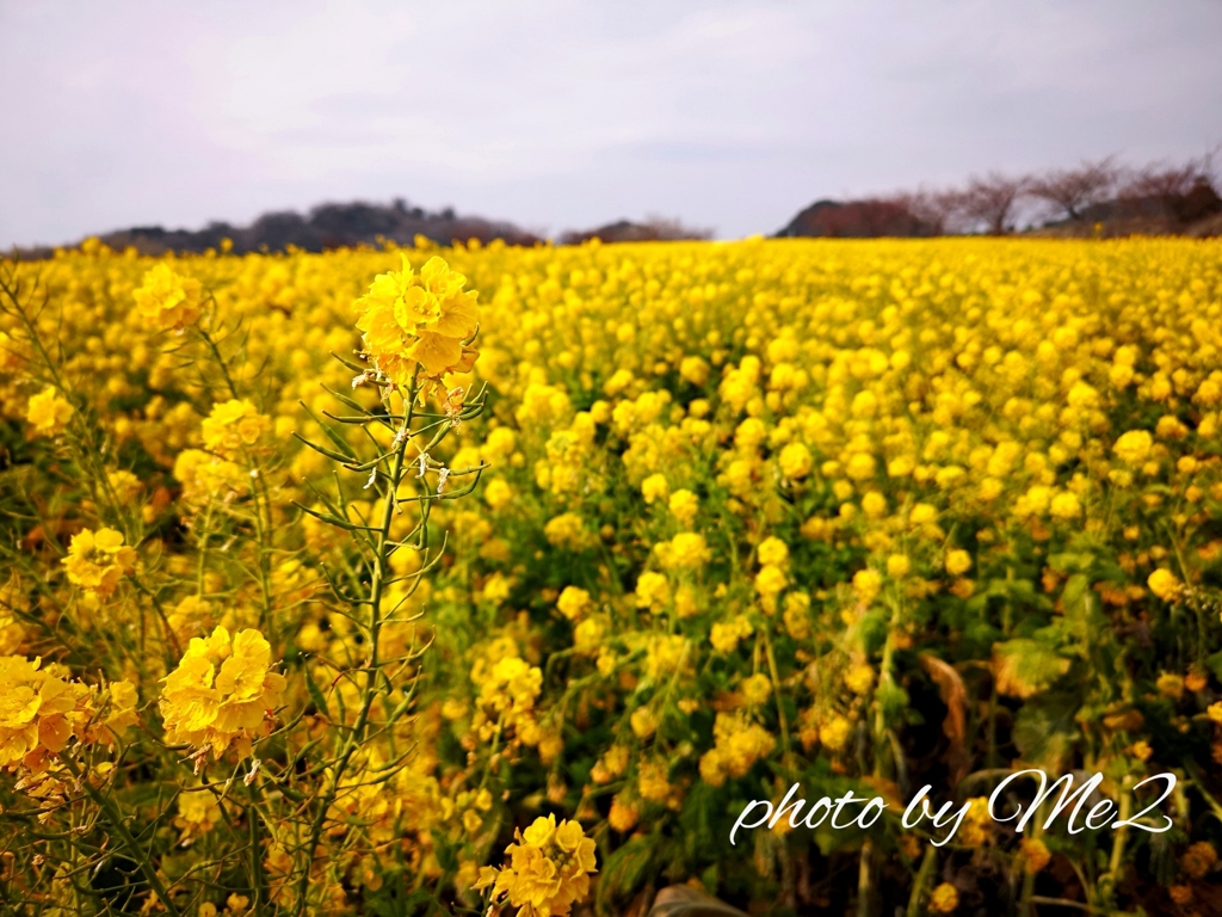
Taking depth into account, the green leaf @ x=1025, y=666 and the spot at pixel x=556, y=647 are 634 millimeters apart.
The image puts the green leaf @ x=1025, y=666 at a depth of 1076 millimeters.
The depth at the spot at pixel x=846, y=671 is 1120 millimeters.
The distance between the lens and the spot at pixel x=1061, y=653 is 1087 millimeters.
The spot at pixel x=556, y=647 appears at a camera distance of 1348 millimeters.
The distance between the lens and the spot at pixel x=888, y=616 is 1187 millimeters.
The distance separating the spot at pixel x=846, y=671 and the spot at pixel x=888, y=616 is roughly 113 millimeters.
